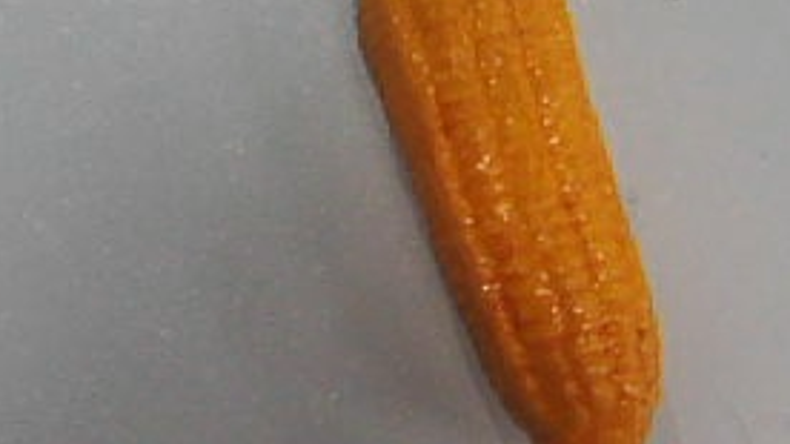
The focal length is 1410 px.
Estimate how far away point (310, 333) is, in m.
0.32
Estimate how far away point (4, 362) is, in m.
0.32
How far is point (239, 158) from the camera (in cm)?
33.5
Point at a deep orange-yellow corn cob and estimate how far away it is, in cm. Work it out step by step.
Location: (510, 170)
Opposite edges: (418, 210), (611, 156)
Size in pixels = √((611 - 418)² + (210 - 156)²) = 200 px
True size ≈ 4.2 cm
Depth = focal length × true size / size in pixels = 1410 × 4.2 / 200 = 29.6 cm
